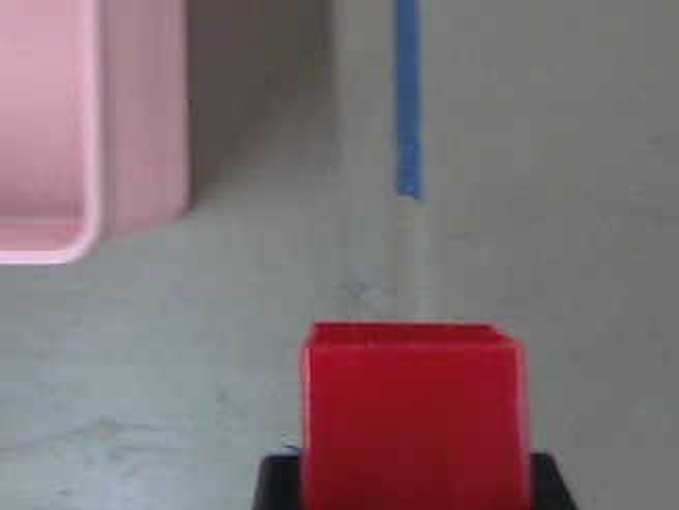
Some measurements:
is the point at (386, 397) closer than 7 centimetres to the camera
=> no
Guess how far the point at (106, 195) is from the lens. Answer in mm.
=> The camera is 292 millimetres from the point at (106, 195).
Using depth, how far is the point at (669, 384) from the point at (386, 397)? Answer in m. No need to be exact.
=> They're about 0.25 metres apart.
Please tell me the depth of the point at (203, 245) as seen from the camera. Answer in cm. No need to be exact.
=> It's 39 centimetres away.
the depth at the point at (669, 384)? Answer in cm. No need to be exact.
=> It's roughly 36 centimetres from the lens.
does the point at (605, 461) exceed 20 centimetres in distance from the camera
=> yes
